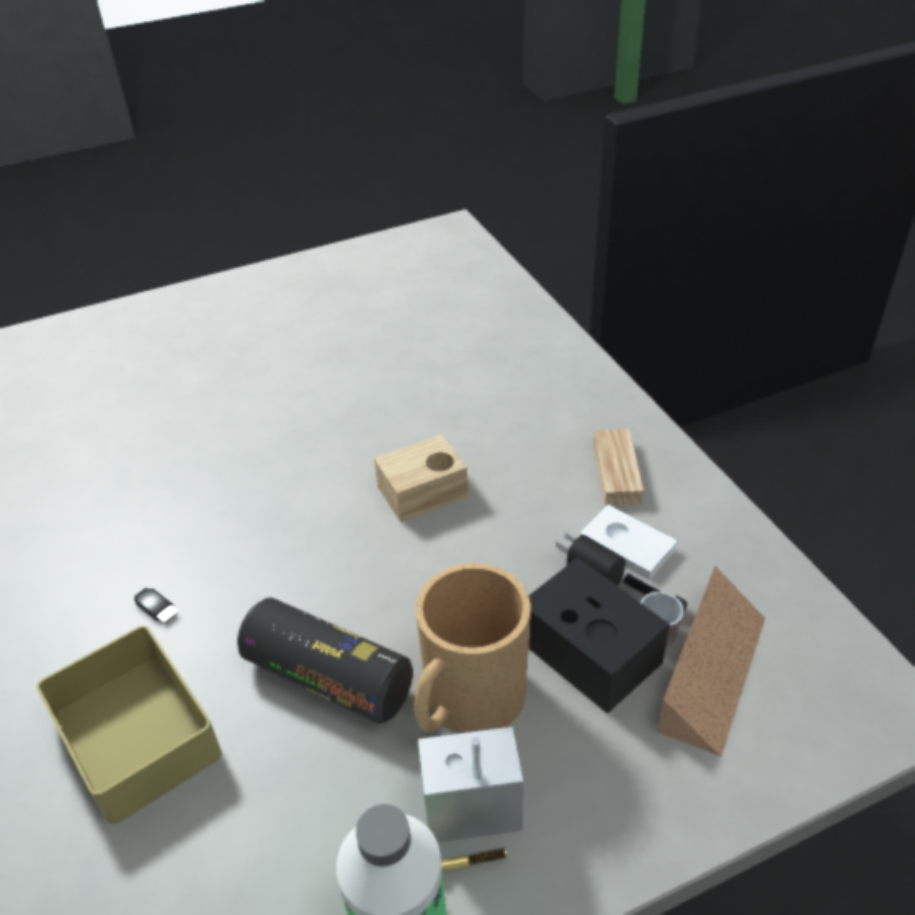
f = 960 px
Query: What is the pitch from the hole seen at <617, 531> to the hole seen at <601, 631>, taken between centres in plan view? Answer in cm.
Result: ~14 cm
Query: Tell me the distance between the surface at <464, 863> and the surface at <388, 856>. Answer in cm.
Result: ~14 cm
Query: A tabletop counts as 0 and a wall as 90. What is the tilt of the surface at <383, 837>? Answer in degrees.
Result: ~0 degrees
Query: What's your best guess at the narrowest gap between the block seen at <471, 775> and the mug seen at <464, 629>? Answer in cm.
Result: ~2 cm
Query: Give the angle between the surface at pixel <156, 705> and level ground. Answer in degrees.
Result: ~0 degrees
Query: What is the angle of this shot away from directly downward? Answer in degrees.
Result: ~47 degrees
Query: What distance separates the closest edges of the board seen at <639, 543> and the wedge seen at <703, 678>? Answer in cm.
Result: ~5 cm
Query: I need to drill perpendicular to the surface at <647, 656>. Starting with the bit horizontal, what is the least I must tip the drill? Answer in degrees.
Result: ~1 degree
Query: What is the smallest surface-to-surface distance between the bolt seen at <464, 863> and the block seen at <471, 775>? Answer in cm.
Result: ~1 cm
